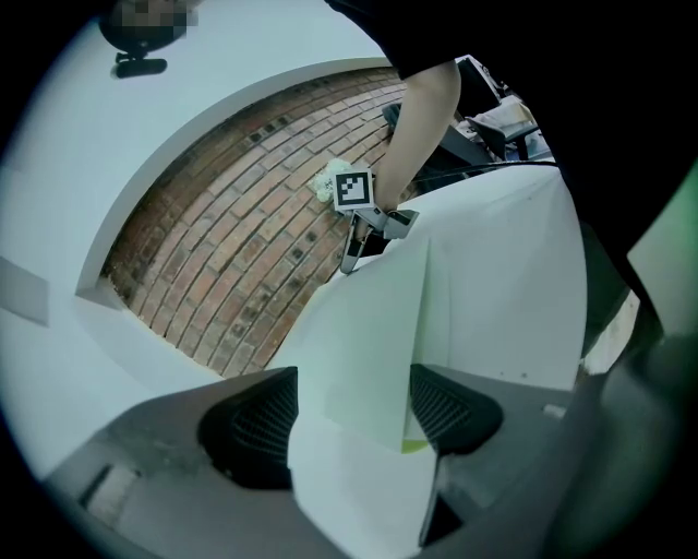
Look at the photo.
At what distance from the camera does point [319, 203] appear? 55.4 cm
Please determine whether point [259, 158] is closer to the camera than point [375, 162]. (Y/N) Y
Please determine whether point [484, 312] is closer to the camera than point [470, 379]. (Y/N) N
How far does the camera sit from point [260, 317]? 49.5 cm
